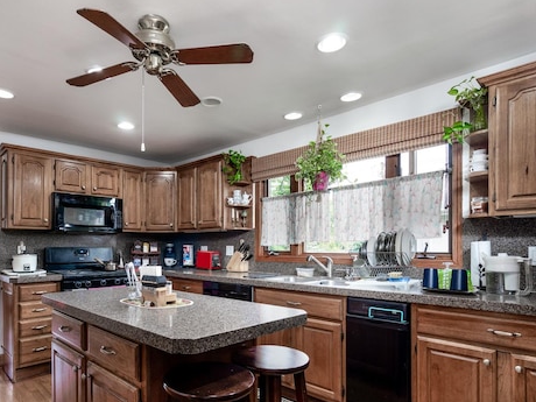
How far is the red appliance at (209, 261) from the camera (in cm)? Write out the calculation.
Edge pixels: (195, 259), (220, 259)
Physical size ≈ 30.5 cm
Apparent size = 220 - 195 = 25 px
Focal length ≈ 340 px
Distance from the camera = focal length * physical size / apparent size = 340 * 30.5 / 25 = 414.8 cm
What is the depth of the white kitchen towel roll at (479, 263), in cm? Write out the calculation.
Edge pixels: (480, 240), (480, 288)
Physical size ≈ 30.3 cm
Apparent size = 288 - 240 = 48 px
Distance from the camera = focal length * physical size / apparent size = 340 * 30.3 / 48 = 214.6 cm
